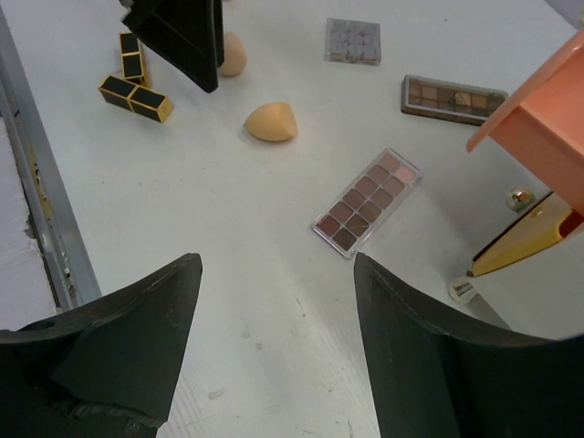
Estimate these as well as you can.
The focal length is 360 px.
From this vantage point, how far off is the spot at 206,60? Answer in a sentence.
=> The camera's distance to the spot at 206,60 comes out to 29.8 centimetres.
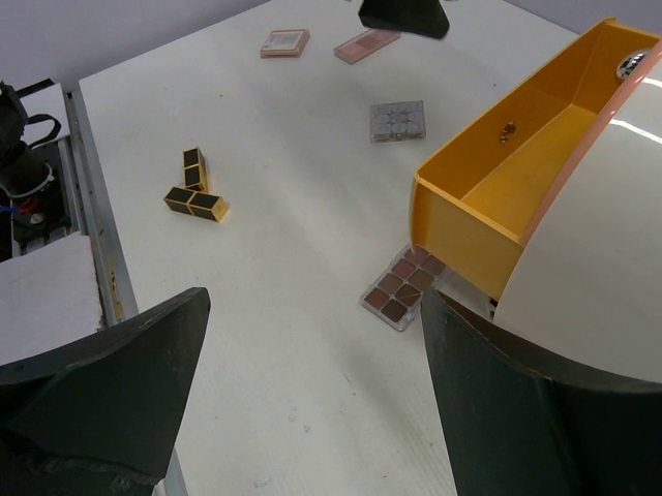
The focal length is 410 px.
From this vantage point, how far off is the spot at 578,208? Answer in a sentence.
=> The camera's distance to the spot at 578,208 comes out to 17.4 centimetres.
